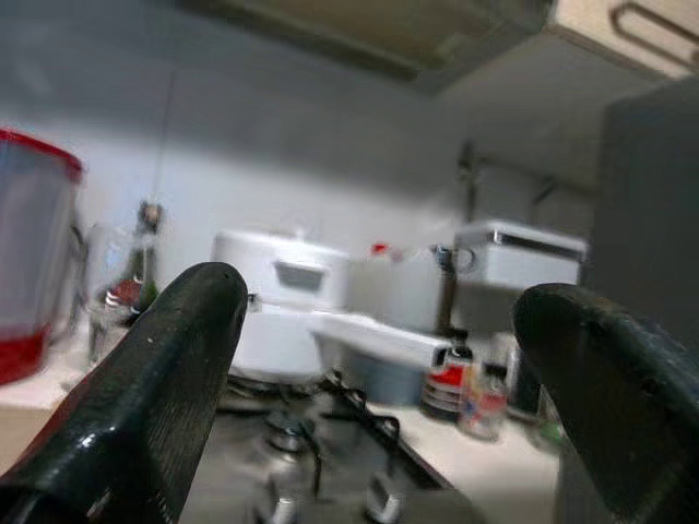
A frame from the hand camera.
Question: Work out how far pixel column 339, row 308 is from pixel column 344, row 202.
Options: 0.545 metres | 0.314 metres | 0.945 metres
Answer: 0.314 metres

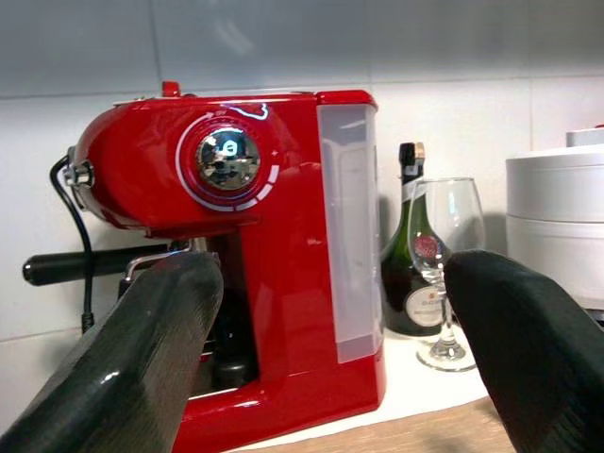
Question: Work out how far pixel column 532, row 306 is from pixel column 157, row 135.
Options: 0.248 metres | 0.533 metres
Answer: 0.248 metres

